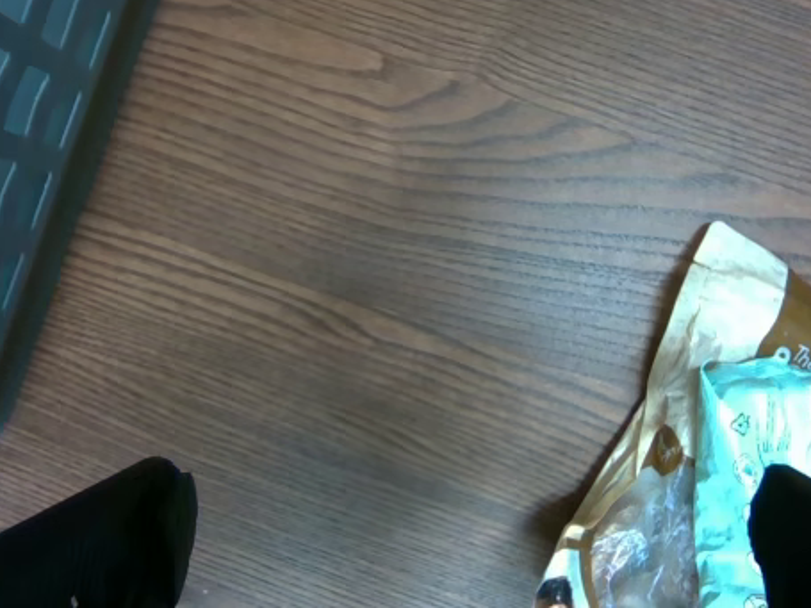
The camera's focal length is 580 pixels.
Distance from the claw tips to the teal packet seen at (778, 410) is estimated at 0.195 metres.
